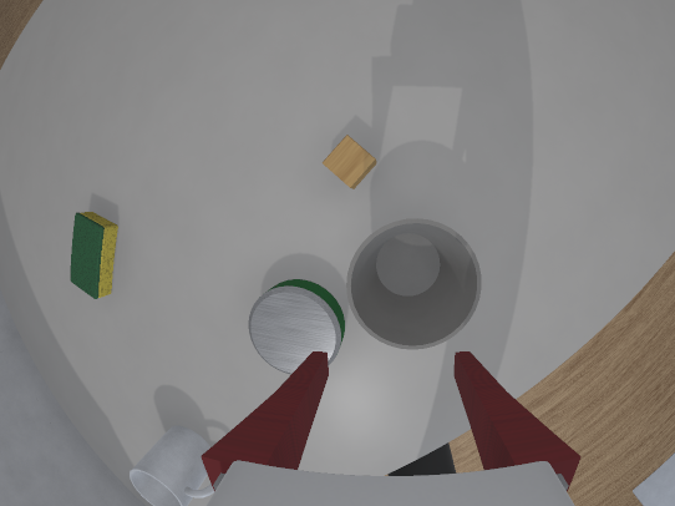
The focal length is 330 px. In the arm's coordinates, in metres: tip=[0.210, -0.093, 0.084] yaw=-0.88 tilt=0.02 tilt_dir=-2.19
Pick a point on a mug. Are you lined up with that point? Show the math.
Mug: pixel (172, 471)
Going straight down, the gripper lands at: (390, 288)
Offset right in the picture ≈ -0.242 m
Offset up in the picture ≈ -0.209 m
Picture right, in the arm's axes = (cos(yaw), sin(yaw)) = (cos(-0.88), sin(-0.88)) = (0.637, -0.771)
Picture up, in the arm's axes = (-sin(yaw), cos(yaw)) = (0.771, 0.637)
Move = offset right × picture right + offset up × picture up = -0.242 × (0.637, -0.771) + (-0.209) × (0.771, 0.637) = (-0.315, 0.053) m
Goal = tip + move = (0.210, -0.093) + (-0.315, 0.053) = (-0.105, -0.040) m
Length of the move = √((-0.315)² + 0.053²) = 0.319 m
Lined up (within 0.02 m)? 0.319 ≥ 0.02, so no
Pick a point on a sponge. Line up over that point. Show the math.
Sponge: pixel (92, 253)
Going straight down, the gripper lands at: (390, 288)
Offset right in the picture ≈ -0.333 m
Offset up in the picture ≈ 0.030 m
Picture right, in the arm's axes = (cos(yaw), sin(yaw)) = (cos(-0.88), sin(-0.88)) = (0.637, -0.771)
Picture up, in the arm's axes = (-sin(yaw), cos(yaw)) = (0.771, 0.637)
Move = offset right × picture right + offset up × picture up = -0.333 × (0.637, -0.771) + 0.030 × (0.771, 0.637) = (-0.189, 0.276) m
Goal = tip + move = (0.210, -0.093) + (-0.189, 0.276) = (0.021, 0.183) m
Length of the move = √((-0.189)² + 0.276²) = 0.335 m
Lined up already (within 0.02 m)? 0.335 ≥ 0.02, so no
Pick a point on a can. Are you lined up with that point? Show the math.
Can: pixel (295, 324)
Going straight down, the gripper lands at: (390, 288)
Offset right in the picture ≈ -0.080 m
Offset up in the picture ≈ -0.025 m
Picture right, in the arm's axes = (cos(yaw), sin(yaw)) = (cos(-0.88), sin(-0.88)) = (0.637, -0.771)
Picture up, in the arm's axes = (-sin(yaw), cos(yaw)) = (0.771, 0.637)
Move = offset right × picture right + offset up × picture up = -0.080 × (0.637, -0.771) + (-0.025) × (0.771, 0.637) = (-0.070, 0.046) m
Goal = tip + move = (0.210, -0.093) + (-0.070, 0.046) = (0.140, -0.047) m
Length of the move = √((-0.070)² + 0.046²) = 0.084 m
Lined up (within 0.02 m)? 0.084 ≥ 0.02, so no
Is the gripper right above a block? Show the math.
Block: pixel (350, 162)
Going straight down, the gripper lands at: (390, 288)
Offset right in the picture ≈ -0.031 m
Offset up in the picture ≈ 0.107 m
Picture right, in the arm's axes = (cos(yaw), sin(yaw)) = (cos(-0.88), sin(-0.88)) = (0.637, -0.771)
Picture up, in the arm's axes = (-sin(yaw), cos(yaw)) = (0.771, 0.637)
Move = offset right × picture right + offset up × picture up = -0.031 × (0.637, -0.771) + 0.107 × (0.771, 0.637) = (0.063, 0.092) m
Goal = tip + move = (0.210, -0.093) + (0.063, 0.092) = (0.273, -0.001) m
Length of the move = √(0.063² + 0.092²) = 0.112 m
Lined up (within 0.02 m)? 0.112 ≥ 0.02, so no
